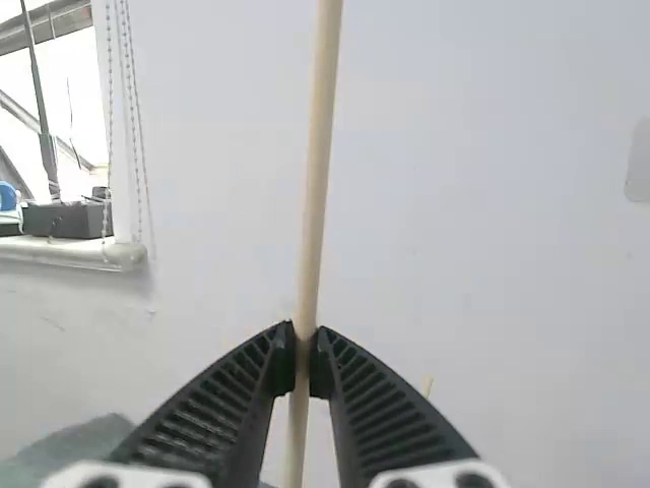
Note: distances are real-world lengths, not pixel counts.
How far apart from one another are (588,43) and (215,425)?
0.36 m

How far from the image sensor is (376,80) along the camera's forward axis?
381 millimetres

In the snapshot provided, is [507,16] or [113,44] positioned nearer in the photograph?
[507,16]

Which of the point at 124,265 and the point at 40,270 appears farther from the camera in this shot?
the point at 40,270

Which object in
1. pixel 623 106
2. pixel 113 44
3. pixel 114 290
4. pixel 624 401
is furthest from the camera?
pixel 114 290

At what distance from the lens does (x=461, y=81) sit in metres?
0.36

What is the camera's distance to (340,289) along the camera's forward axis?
0.44m

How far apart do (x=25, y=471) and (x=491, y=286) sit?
61.3cm

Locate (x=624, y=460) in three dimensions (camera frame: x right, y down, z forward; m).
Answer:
(0.239, 0.178, 0.378)

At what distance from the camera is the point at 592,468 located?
1.284ft

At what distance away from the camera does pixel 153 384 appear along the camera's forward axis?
572mm

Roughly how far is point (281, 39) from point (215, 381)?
36.7 centimetres

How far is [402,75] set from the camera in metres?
0.37

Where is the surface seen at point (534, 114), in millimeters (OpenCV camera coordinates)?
(150, -99, 347)

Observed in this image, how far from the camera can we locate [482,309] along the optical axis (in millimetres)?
400

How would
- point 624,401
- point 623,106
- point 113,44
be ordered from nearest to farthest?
point 623,106
point 624,401
point 113,44

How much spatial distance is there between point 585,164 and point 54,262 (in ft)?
1.87

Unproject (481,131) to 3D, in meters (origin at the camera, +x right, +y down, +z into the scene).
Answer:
(0.115, -0.090, 0.362)

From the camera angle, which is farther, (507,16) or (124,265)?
(124,265)

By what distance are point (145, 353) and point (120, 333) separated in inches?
1.65

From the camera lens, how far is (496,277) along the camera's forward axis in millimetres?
389

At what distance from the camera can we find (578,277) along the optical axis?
0.37m

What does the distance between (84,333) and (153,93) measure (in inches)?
13.01
